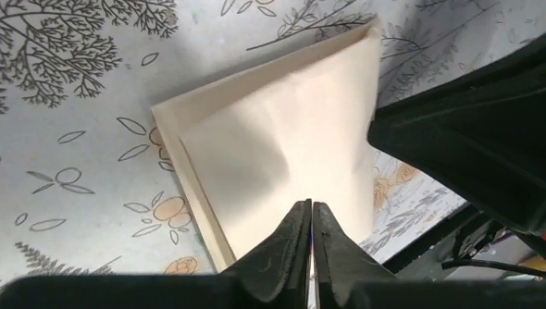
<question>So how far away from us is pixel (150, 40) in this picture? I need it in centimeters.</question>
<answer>approximately 11.8 centimeters</answer>
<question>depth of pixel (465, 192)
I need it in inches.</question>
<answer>approximately 6.5 inches</answer>
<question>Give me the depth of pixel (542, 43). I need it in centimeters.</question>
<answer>approximately 14.8 centimeters</answer>
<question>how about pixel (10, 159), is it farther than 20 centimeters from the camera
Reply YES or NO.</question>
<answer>NO</answer>
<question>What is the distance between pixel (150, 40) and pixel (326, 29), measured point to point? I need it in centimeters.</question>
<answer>approximately 6.3 centimeters</answer>
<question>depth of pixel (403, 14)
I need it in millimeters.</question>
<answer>approximately 161 millimeters</answer>
